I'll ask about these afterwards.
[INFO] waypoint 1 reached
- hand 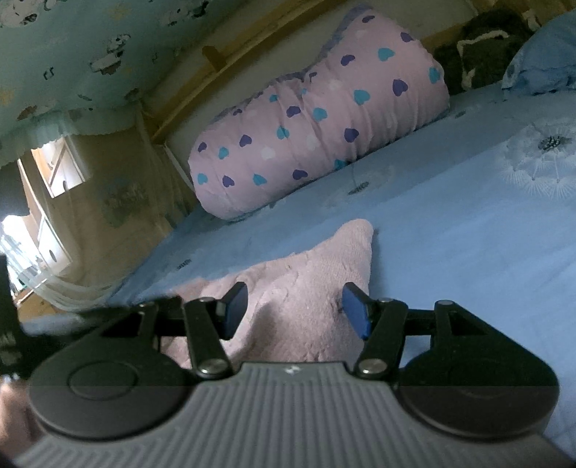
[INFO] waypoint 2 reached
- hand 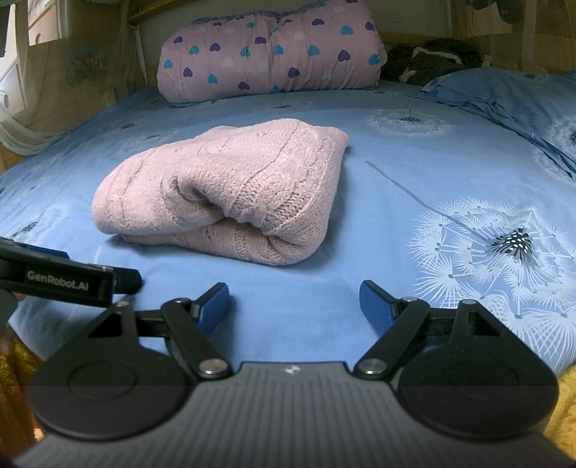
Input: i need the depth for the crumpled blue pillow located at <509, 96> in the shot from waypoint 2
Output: 417mm
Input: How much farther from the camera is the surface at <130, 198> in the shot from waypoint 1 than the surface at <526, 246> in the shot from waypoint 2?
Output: 1077mm
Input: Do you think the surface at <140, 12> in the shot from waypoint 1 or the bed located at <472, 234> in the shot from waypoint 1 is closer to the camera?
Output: the bed located at <472, 234> in the shot from waypoint 1
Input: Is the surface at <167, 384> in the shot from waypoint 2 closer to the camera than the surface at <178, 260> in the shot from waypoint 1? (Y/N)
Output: Y
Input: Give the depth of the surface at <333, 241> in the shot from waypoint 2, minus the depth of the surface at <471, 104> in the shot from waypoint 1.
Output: -348mm
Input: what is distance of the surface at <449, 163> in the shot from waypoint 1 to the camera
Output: 350mm
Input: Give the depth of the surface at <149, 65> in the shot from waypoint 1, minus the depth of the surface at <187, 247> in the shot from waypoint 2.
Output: 780mm
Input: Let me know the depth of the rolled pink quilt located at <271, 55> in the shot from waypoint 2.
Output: 770mm
